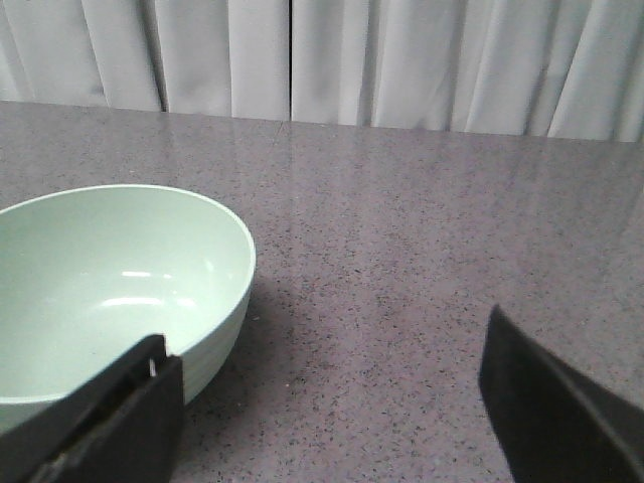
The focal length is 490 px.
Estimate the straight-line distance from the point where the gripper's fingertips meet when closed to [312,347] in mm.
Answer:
272

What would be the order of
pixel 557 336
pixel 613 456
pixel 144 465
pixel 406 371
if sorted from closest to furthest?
1. pixel 613 456
2. pixel 144 465
3. pixel 406 371
4. pixel 557 336

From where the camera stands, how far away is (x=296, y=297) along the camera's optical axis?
430mm

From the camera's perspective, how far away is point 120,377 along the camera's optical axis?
91 mm

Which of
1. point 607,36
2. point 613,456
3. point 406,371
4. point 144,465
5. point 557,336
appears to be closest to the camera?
point 613,456

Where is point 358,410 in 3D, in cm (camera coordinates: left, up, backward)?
(-2.7, -12.2, -33.8)

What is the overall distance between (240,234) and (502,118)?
545 millimetres

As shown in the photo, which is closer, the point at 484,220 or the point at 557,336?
the point at 557,336

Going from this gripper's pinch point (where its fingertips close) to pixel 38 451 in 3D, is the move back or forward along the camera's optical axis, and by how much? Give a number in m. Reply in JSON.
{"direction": "back", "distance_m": 0.047}

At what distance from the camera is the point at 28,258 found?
1.174 feet

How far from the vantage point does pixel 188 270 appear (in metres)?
0.391

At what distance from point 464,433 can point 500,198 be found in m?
0.335

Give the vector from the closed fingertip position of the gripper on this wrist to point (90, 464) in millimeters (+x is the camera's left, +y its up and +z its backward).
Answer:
(38, -4, 41)

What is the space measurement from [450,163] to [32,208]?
49.3 cm

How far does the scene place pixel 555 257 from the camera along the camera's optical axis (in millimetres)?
493

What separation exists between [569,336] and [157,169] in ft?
1.580

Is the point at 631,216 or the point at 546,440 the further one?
the point at 631,216

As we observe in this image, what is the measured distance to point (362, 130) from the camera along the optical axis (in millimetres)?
745

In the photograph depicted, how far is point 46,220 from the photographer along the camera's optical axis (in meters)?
0.362

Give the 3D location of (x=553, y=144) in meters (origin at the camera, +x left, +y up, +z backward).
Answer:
(-0.341, 0.124, -0.725)

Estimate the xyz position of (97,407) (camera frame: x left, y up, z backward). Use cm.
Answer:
(3.6, -2.9, -8.2)

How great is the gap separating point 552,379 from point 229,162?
0.585 meters

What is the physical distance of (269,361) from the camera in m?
0.369

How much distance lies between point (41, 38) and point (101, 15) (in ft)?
0.346

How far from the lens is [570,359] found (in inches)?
15.07

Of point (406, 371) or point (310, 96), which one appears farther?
point (310, 96)

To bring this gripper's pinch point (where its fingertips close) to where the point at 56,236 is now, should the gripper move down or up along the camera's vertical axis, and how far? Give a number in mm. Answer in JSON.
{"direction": "up", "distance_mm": 27}
